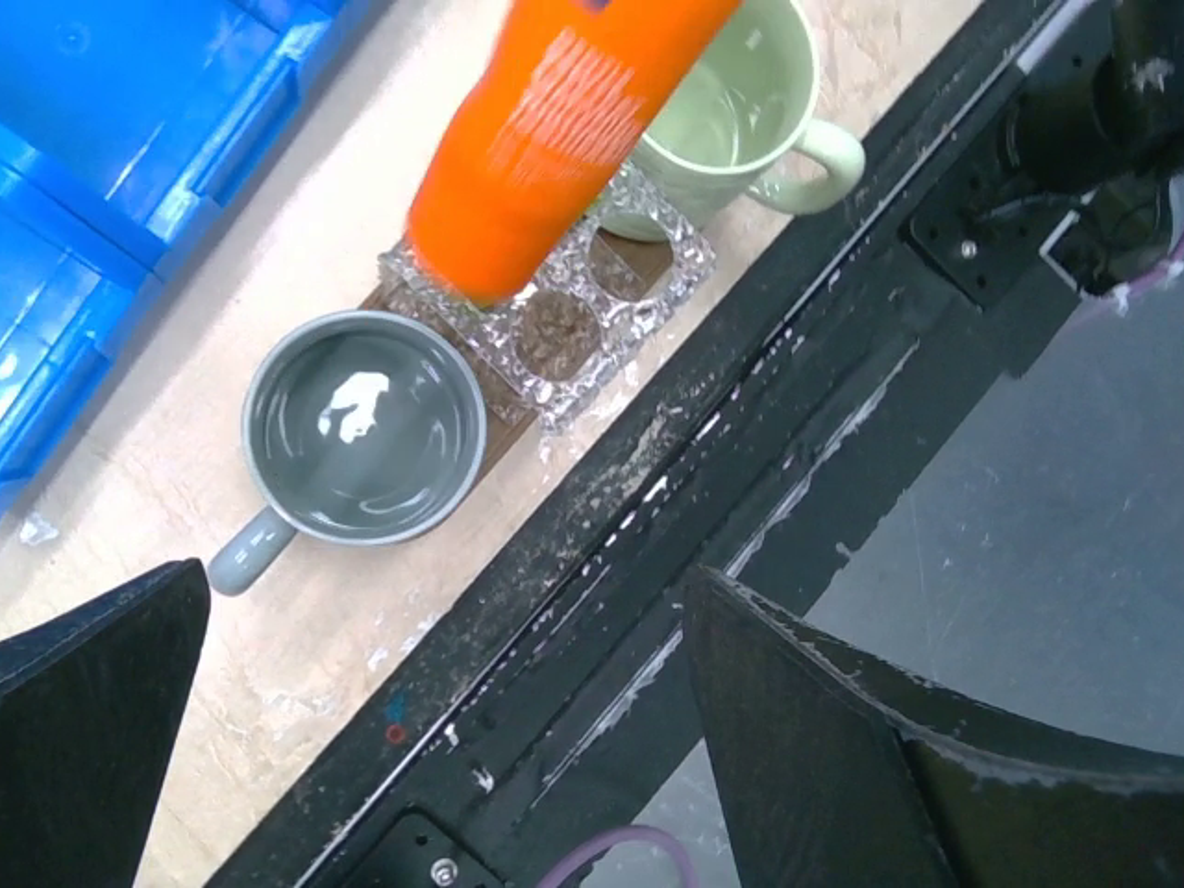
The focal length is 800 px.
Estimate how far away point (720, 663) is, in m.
0.123
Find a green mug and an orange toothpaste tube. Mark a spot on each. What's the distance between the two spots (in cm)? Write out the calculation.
Green mug: pixel (735, 119), depth ≈ 39.8 cm
Orange toothpaste tube: pixel (594, 56), depth ≈ 11.9 cm
Gap across the image ≈ 15.2 cm
Depth gap = 39.8 - 11.9 = 27.9 cm
Total distance = sqrt(gap across the image^2 + depth gap^2) = sqrt(15.2^2 + 27.9^2) = 31.8 cm
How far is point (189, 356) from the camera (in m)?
0.400
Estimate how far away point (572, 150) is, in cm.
13.0
